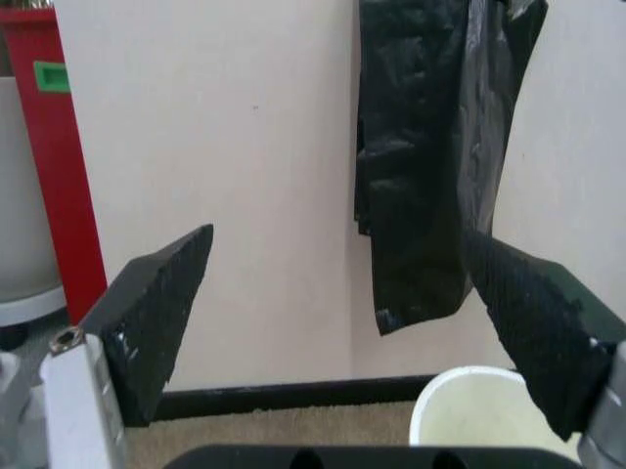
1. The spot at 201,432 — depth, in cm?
Its depth is about 66.2 centimetres.
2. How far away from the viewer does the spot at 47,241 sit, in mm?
It's 777 millimetres away.
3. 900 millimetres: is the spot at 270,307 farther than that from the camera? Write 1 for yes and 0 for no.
0
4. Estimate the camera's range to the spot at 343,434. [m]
About 0.668 metres from the camera.
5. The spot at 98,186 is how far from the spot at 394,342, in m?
The distance is about 0.608 metres.
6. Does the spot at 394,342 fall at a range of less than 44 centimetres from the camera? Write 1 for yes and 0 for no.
0
